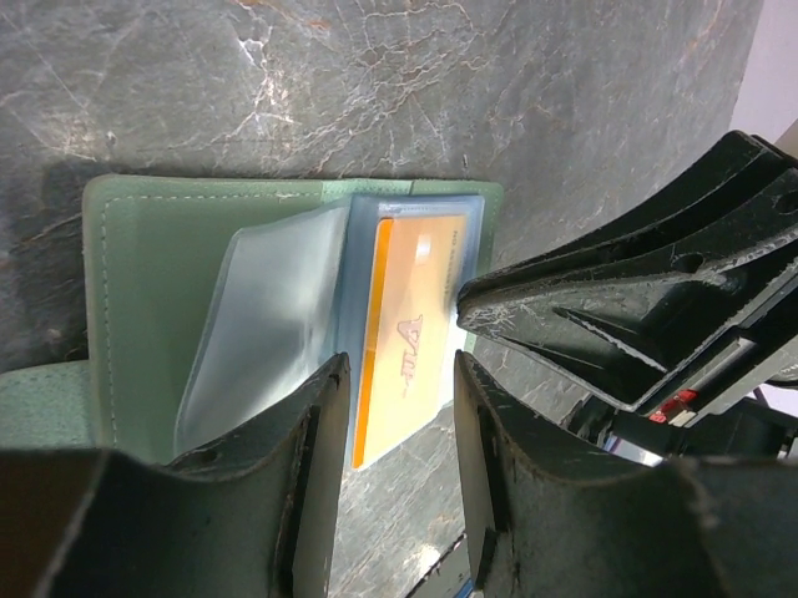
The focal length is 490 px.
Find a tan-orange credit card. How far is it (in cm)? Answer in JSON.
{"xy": [419, 249], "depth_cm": 16.8}
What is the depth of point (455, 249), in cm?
18.7
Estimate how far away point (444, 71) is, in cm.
16.9
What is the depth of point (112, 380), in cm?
11.5
